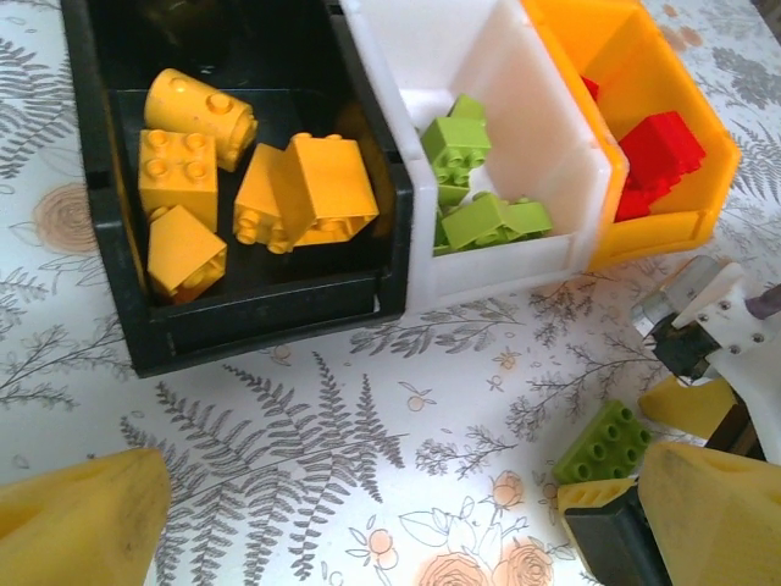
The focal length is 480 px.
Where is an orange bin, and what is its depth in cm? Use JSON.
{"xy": [605, 42], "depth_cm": 35.5}
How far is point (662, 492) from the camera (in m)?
0.088
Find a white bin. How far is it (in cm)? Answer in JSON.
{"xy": [430, 51], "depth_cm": 30.9}
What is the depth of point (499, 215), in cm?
24.4
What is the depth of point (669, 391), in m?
0.277
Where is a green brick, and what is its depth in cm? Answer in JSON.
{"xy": [605, 452], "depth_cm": 25.6}
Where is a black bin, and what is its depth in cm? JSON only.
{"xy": [283, 55], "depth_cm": 27.7}
